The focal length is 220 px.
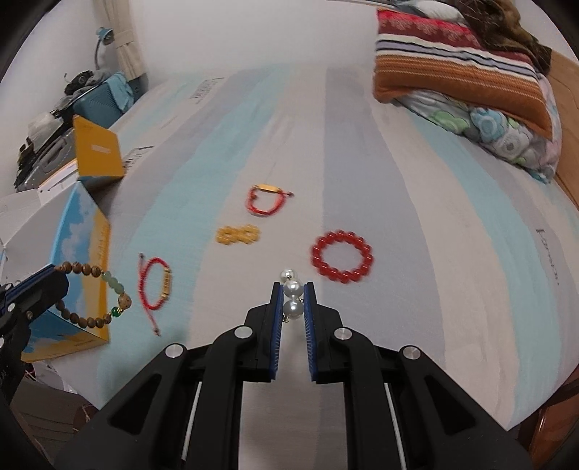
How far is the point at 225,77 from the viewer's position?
0.814 metres

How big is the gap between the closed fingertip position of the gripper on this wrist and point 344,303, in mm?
122

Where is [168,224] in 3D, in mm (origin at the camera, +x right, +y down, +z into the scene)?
(-197, -17, 305)

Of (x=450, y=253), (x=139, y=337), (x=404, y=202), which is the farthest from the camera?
(x=404, y=202)

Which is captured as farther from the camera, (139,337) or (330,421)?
(139,337)

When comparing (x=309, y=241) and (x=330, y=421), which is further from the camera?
(x=309, y=241)

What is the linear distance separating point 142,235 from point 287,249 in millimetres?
235

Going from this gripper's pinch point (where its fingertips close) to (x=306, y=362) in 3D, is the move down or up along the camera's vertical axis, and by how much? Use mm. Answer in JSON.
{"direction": "down", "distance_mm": 90}

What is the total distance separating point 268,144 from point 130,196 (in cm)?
31.7

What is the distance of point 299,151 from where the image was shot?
425 millimetres

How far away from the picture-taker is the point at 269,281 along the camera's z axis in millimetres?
250

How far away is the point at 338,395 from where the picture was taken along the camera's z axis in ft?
0.568

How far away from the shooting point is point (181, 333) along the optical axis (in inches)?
8.30

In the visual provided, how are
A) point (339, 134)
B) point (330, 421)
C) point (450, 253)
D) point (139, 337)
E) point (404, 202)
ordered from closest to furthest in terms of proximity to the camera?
point (330, 421) → point (139, 337) → point (450, 253) → point (404, 202) → point (339, 134)

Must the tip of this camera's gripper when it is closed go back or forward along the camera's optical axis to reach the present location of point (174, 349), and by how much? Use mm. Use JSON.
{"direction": "back", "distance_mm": 66}

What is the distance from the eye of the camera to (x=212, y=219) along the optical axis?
30.7cm

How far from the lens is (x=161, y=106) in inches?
28.11

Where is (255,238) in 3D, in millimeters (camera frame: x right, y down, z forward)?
(-52, 4, 281)

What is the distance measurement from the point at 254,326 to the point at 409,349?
0.062 m

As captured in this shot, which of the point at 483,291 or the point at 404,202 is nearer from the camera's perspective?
the point at 483,291

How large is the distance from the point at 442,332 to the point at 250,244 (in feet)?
0.861

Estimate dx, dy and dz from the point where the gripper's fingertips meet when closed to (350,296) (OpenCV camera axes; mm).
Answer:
(60, 31, 108)

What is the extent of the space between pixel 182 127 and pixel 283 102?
0.326 meters

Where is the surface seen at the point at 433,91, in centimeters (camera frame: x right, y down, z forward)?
(44.5, -46.6, 50.4)

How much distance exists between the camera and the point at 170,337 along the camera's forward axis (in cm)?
20.7

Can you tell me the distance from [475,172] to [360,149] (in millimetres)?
306

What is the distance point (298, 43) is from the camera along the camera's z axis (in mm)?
775
